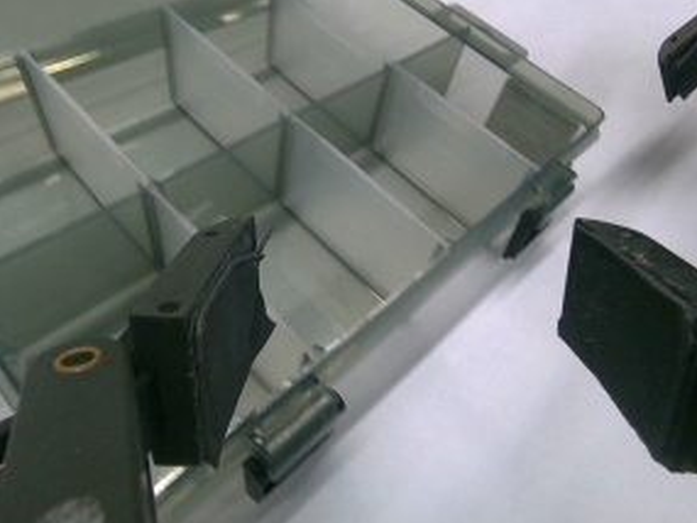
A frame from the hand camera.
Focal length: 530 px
Of the point at (341, 465) and the latch near (294, 426), the camera is farther from the point at (341, 465).
When the point at (583, 8) and the point at (316, 123) are compared by distance to the camera, the closer is the point at (316, 123).
The estimated depth of the point at (380, 169) from the camera is 21cm.
From the point at (380, 169) to the latch near (294, 426) it is 12cm.
The camera is separated from the point at (196, 487) by 10cm.
